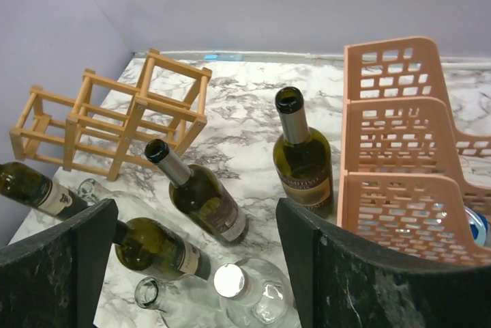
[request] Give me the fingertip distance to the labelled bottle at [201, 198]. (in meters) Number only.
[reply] 0.253
